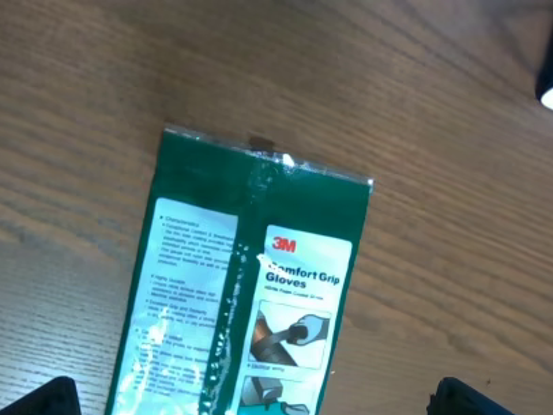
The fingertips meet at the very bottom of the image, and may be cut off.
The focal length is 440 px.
Check the distance from my fingertips to the mint-green packet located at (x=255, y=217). 18.8 cm.
